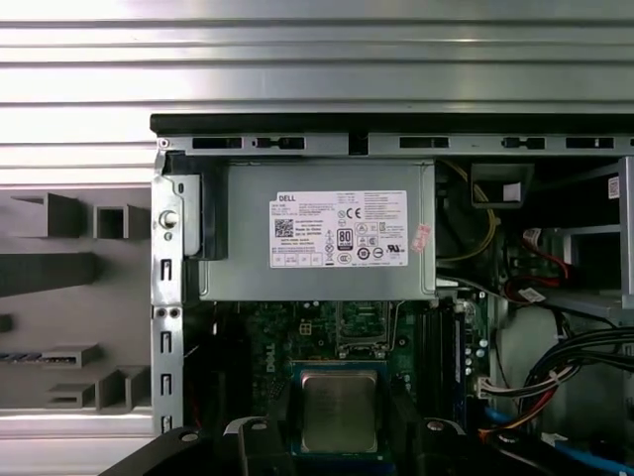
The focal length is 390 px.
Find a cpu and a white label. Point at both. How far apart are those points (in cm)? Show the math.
Cpu: at (339, 411), depth ≈ 15.1 cm
White label: at (317, 243), depth ≈ 22.1 cm
Offset across the image ≈ 6.5 cm
Depth offset = 22.1 − 15.1 = 7.0 cm
Straight-line distance = √(offset across the image² + depth offset²) = √(6.5² + 7.0²) = 9.6 cm
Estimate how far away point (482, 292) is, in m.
0.361
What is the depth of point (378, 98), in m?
0.384
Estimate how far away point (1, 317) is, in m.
0.362
